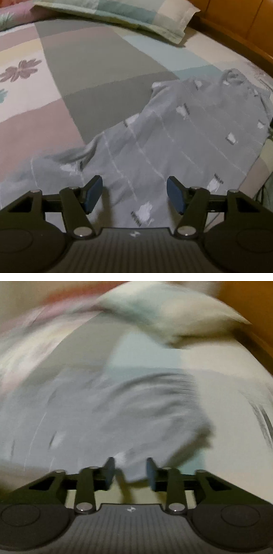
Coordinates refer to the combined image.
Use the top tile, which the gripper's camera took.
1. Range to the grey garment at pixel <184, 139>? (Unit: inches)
Close to 9.9 inches.
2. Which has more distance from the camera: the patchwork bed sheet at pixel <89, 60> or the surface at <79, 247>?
The patchwork bed sheet at pixel <89, 60> is further.
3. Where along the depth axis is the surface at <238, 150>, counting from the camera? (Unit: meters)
I'd say 0.252 meters.
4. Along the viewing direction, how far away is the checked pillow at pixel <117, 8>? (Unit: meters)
Looks like 0.521 meters.
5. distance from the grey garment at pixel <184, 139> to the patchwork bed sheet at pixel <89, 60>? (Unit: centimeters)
approx 27.6 centimeters
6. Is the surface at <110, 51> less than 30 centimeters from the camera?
No.
